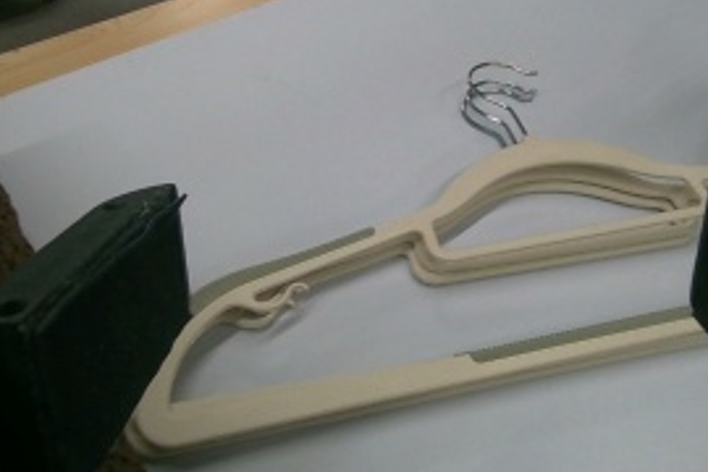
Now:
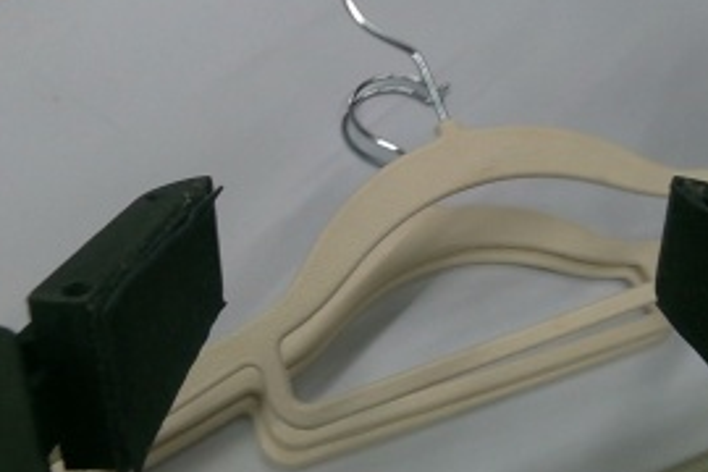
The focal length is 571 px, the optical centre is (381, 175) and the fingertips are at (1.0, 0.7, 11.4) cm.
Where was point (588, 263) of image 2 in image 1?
[633, 195]
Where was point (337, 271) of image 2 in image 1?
[465, 195]
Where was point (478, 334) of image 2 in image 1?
[557, 227]
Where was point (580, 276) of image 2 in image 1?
[626, 204]
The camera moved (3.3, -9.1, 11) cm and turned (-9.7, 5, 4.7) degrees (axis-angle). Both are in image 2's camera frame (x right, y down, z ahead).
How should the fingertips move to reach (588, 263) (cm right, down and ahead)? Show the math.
Same point in image 1: (633, 195)
Lens distortion: small
Corrected for the turn = (633, 195) rotated by (9.7, -5, -4.7) degrees = (575, 81)
Disparity in y = 81 - 263 = -182 px
Pixels from centre = 81 - 175 = -94 px
Depth = (focal length × move down - pixels from centre × move ahead) / disparity = (571 × (-9.1) - (-94) × 11) / (-182) = (-5196.1 - (-1034)) / (-182) = -4162.1 / (-182) = 22.9 cm
Right of the camera = (x - centre x) × depth / focal length = (588 - 381) × 22.9 / 571 = 8.3 cm
Down from the camera = (y - centre y) × depth / focal length = (263 - 175) × 22.9 / 571 = 3.5 cm
From the fingertips = (right, down, depth) - fingertips = (8.3, 3.5, 22.9) - (1.0, 0.7, 11.4) = (7.3, 2.8, 11.5) cm
Would the fingertips close on that exact spot? no
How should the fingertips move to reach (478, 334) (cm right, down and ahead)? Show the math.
Same point in image 1: (557, 227)
Lens distortion: small
Corrected for the turn = (557, 227) rotated by (9.7, -5, -4.7) degrees = (503, 118)
Disparity in y = 118 - 334 = -216 px
Pixels from centre = 118 - 175 = -57 px
Depth = (focal length × move down - pixels from centre × move ahead) / disparity = (571 × (-9.1) - (-57) × 11) / (-216) = (-5196.1 - (-627)) / (-216) = -4569.1 / (-216) = 21.2 cm
Right of the camera = (x - centre x) × depth / focal length = (478 - 381) × 21.2 / 571 = 3.6 cm
Down from the camera = (y - centre y) × depth / focal length = (334 - 175) × 21.2 / 571 = 5.9 cm
From the fingertips = (right, down, depth) - fingertips = (3.6, 5.9, 21.2) - (1.0, 0.7, 11.4) = (2.6, 5.2, 9.8) cm
Would the fingertips close on that exact spot? no
